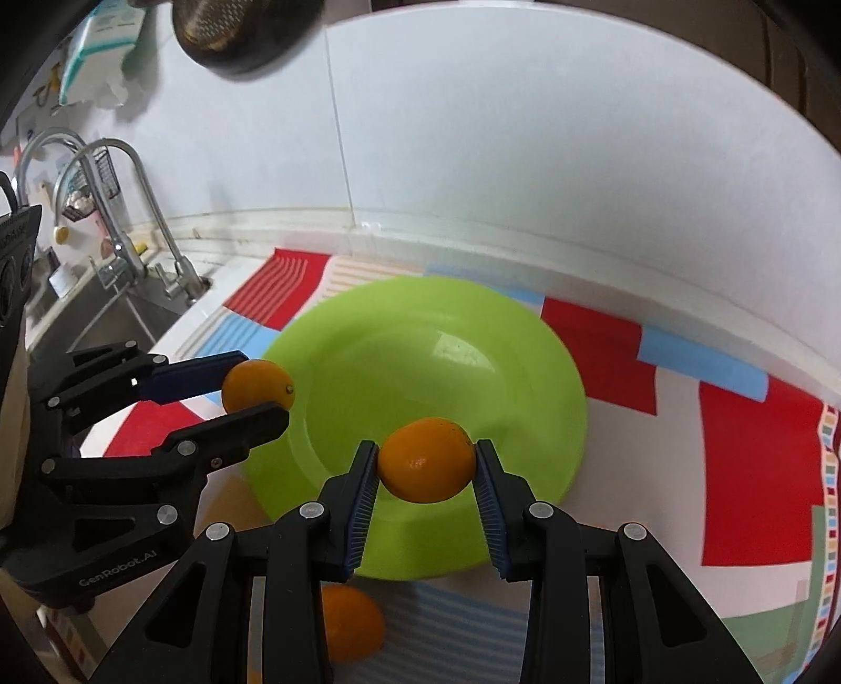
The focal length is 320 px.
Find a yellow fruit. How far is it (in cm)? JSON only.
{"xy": [427, 459], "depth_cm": 10.4}
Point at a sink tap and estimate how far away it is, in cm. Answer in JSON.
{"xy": [188, 281], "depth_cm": 32.1}
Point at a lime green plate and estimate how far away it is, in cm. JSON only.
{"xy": [387, 354], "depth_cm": 22.9}
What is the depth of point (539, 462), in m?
0.162
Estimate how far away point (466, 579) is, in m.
0.137
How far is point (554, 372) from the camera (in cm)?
19.5
